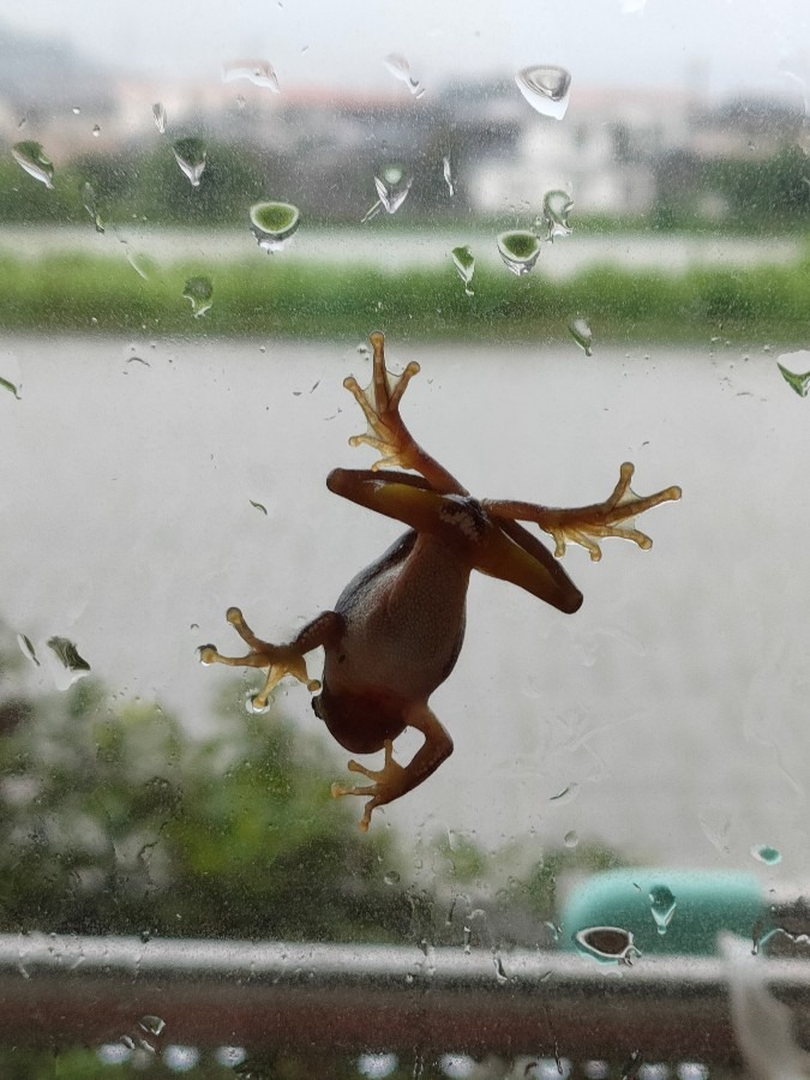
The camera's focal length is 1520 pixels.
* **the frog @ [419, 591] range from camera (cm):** 19
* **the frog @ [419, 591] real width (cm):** 3
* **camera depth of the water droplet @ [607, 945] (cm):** 20
